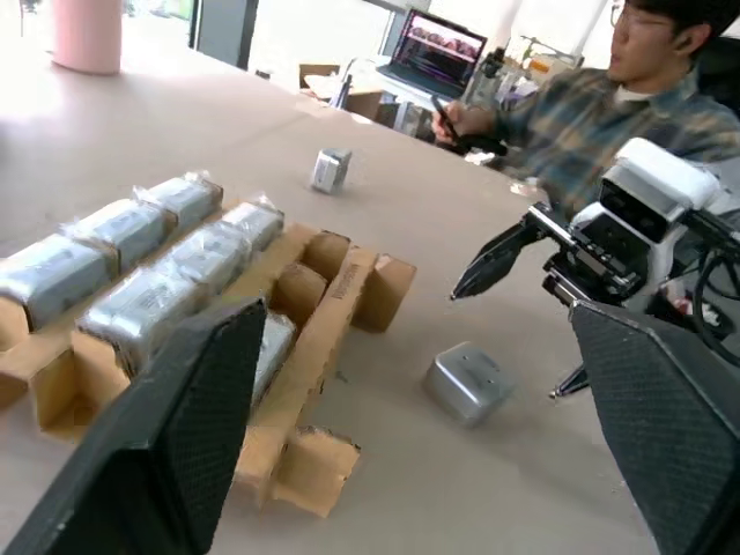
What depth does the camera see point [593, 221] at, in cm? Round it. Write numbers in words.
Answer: Twenty-seven centimetres
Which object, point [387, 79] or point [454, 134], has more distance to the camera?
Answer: Point [387, 79]
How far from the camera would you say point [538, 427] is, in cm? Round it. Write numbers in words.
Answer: Twenty-eight centimetres
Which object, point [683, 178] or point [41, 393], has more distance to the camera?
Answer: Point [683, 178]
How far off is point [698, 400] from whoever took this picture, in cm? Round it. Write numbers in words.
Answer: Six centimetres
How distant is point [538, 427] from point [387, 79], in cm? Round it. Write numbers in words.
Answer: One hundred thirty-one centimetres
